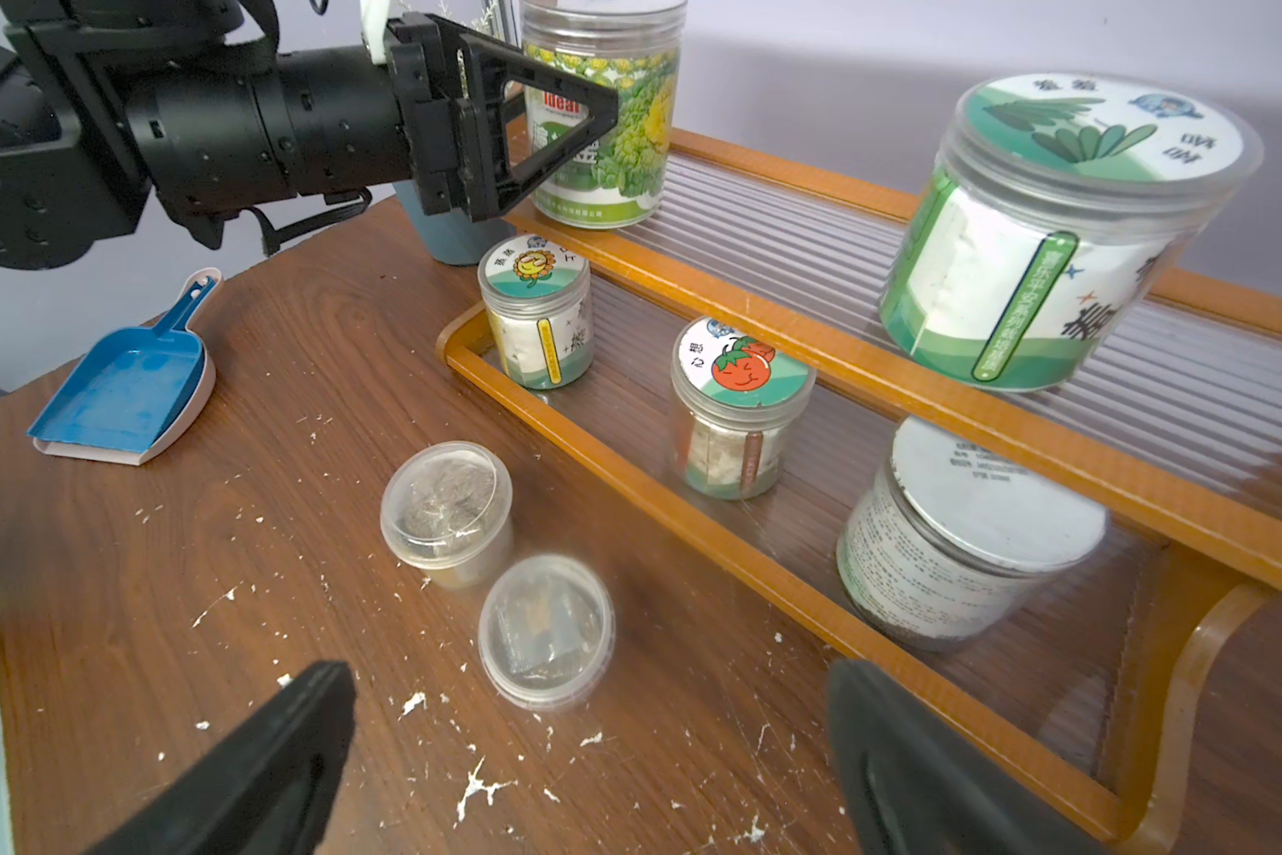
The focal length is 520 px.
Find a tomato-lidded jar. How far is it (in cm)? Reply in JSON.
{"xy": [737, 412], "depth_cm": 30.0}
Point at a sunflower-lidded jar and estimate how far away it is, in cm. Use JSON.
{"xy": [533, 323], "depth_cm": 38.9}
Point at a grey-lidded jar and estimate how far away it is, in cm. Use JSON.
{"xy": [966, 549], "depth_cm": 21.9}
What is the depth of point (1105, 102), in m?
0.18
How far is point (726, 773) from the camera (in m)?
0.27
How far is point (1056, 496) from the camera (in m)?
0.23
